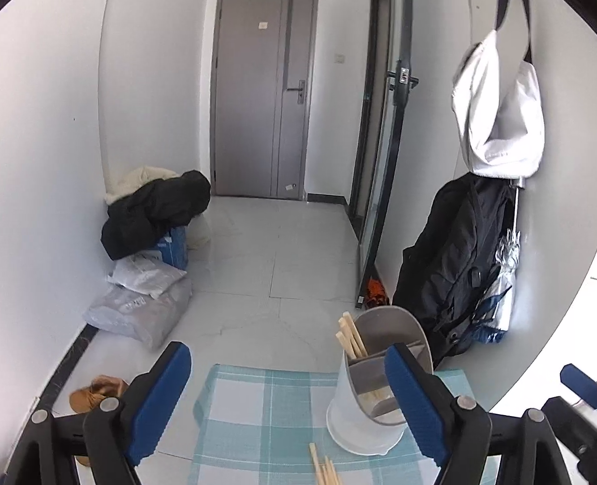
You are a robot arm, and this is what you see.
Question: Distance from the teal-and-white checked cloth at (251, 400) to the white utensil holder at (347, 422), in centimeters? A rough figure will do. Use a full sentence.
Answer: A straight line from the white utensil holder at (347, 422) to the teal-and-white checked cloth at (251, 400) would be 16 cm long.

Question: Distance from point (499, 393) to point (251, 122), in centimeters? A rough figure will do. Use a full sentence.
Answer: A straight line from point (251, 122) to point (499, 393) would be 244 cm long.

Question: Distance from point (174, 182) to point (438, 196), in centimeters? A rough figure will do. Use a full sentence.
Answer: A straight line from point (438, 196) to point (174, 182) would be 96 cm long.

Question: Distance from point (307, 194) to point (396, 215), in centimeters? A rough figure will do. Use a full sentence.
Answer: A straight line from point (396, 215) to point (307, 194) would be 145 cm long.

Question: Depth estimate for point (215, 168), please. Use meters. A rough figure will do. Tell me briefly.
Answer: The distance between the lens and point (215, 168) is 2.44 m.

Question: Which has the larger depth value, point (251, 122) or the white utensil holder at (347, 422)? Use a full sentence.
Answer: Checking point (251, 122) against the white utensil holder at (347, 422), the farther from the camera turns out to be point (251, 122).

